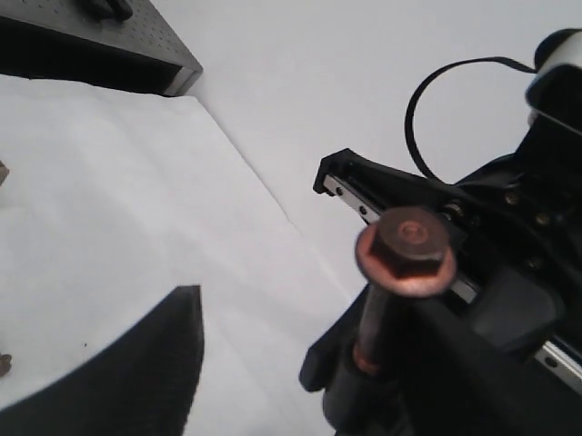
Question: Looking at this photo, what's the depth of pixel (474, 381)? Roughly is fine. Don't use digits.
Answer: Seven centimetres.

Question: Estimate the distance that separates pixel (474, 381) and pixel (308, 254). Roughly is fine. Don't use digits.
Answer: Seventy-four centimetres.

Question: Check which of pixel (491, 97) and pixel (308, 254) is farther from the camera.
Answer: Pixel (308, 254).

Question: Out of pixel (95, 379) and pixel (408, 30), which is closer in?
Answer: Pixel (95, 379).

